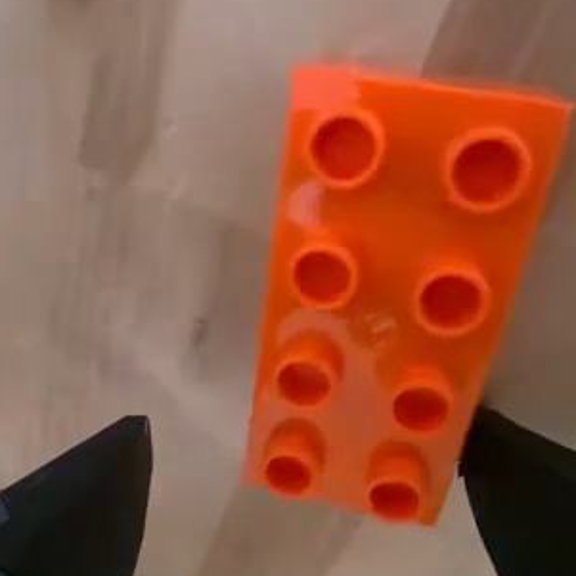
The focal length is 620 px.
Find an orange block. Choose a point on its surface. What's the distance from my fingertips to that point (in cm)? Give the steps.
Where the fingertips would meet: at (302, 445), depth: about 11.0 cm
Orange block: at (420, 165), depth: about 7.5 cm
Forward = object depth - fingertip depth = 7.5 - 11.0 = -3.5 cm
Right of the fingertips: about 1.1 cm
Down from the fingertips: about -4.0 cm
Total distance = sqrt(forward^2 + right^2 + down^2) = sqrt((-3.5)^2 + 1.1^2 + (-4.0)^2) = 5.4 cm
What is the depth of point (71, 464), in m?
0.084
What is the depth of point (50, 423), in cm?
14.4
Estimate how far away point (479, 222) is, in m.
0.076
